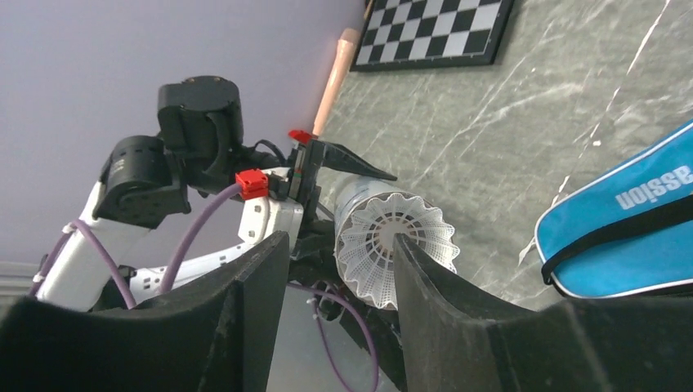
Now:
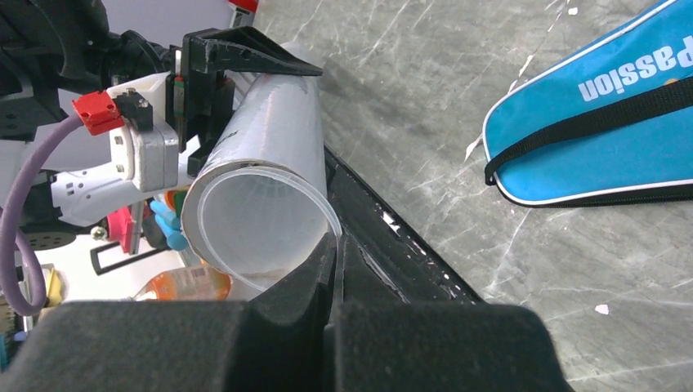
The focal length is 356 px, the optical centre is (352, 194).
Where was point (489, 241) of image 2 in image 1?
hidden
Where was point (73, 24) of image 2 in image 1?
[225, 140]
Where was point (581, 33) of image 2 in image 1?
[607, 159]
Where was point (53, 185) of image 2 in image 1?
[132, 279]
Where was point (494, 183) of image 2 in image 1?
[552, 282]
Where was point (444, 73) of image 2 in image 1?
[490, 191]
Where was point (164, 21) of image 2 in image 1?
hidden
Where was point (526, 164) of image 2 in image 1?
[581, 264]
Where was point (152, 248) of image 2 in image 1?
hidden
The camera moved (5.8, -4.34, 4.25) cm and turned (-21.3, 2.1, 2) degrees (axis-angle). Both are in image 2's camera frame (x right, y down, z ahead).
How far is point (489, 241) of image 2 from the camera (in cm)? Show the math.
In image 1: hidden, so can't triangulate
Depth by eye ≈ 35.1 cm
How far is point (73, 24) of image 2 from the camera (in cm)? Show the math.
In image 1: (225, 140)
Lens distortion: small
With the camera's turn undone = (225, 140) rotated by (21.3, -2.1, -2) degrees = (186, -7)
Parallax in x = 186 - 73 = 113 px
Pixels from centre = 186 - 352 = -166 px
Depth = (focal length · move right - pixels from centre · move ahead) / parallax = (356 · 5.8 - (-166) · 4.25) / 113 = (2064.8 - (-705.5)) / 113 = 2770.3 / 113 = 24.5 cm
